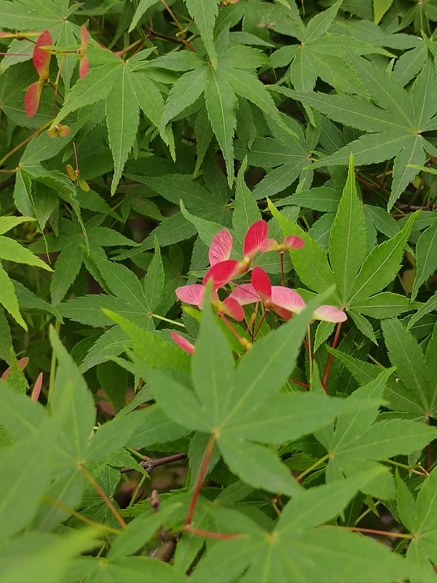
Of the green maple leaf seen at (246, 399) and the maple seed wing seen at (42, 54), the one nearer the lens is the green maple leaf.
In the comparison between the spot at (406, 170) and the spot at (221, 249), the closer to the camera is the spot at (221, 249).
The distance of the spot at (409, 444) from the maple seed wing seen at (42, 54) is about 6.9 inches.
